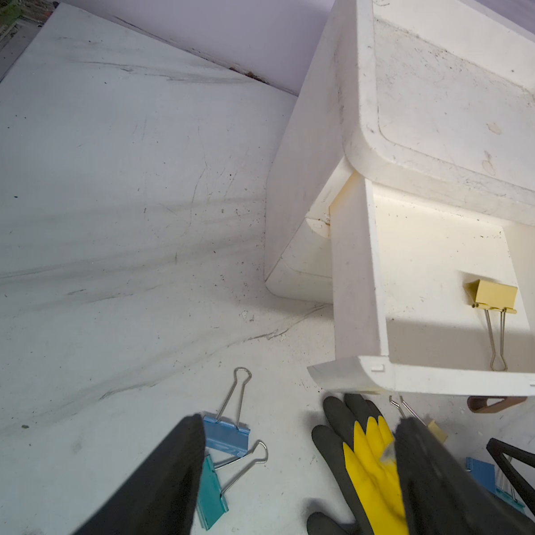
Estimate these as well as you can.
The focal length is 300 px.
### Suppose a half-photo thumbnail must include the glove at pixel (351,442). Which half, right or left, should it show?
right

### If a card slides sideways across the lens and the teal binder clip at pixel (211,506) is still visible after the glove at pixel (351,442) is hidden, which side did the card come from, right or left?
right

